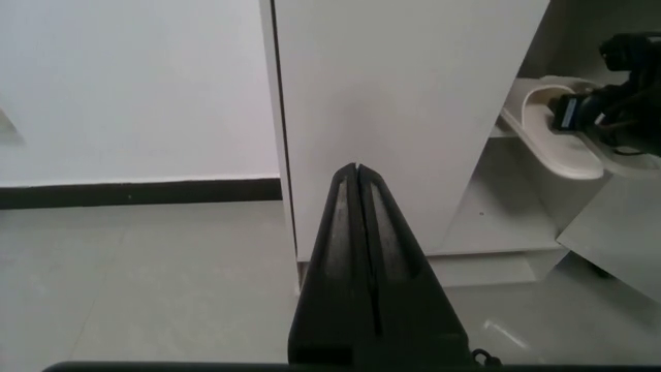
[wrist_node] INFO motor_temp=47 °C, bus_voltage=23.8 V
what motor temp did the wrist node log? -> The wrist node logged a motor temp of 47 °C.
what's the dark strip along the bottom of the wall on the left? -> It's a black baseboard running along the bottom of the wall.
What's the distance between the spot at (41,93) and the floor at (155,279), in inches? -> 17.0 inches.
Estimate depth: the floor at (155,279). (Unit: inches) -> 28.5 inches.
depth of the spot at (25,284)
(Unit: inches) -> 28.0 inches.
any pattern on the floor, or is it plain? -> Mostly plain, with faint tile lines
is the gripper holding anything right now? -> No, the jaws look closed with nothing held between them.
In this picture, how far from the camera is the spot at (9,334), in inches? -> 25.6 inches.
